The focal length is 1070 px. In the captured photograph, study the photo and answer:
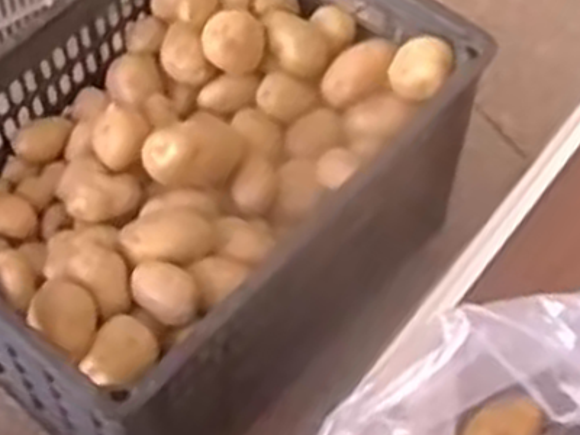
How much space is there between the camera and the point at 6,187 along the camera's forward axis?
3.316 ft

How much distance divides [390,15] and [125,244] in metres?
0.347

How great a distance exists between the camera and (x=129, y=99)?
1.036 meters

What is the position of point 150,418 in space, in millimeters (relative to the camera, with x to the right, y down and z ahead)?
(-115, 164, 875)

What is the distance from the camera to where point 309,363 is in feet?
3.509

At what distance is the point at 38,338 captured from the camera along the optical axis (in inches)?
33.19

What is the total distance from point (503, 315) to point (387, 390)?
3.43 inches

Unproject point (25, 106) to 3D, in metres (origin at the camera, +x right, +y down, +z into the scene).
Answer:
(-0.255, -0.107, 1.013)

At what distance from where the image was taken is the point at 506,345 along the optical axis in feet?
2.285

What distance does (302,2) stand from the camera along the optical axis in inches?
42.68

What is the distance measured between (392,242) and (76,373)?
36.3cm

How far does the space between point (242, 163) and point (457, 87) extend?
0.657 ft

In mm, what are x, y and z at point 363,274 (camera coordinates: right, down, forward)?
(69, 55, 1048)

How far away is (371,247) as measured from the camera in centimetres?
102.4

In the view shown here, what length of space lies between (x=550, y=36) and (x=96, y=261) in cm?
69.8

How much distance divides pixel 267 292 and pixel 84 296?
15.4 centimetres

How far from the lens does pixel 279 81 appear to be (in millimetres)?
1040

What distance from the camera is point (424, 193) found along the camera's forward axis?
104.0 centimetres
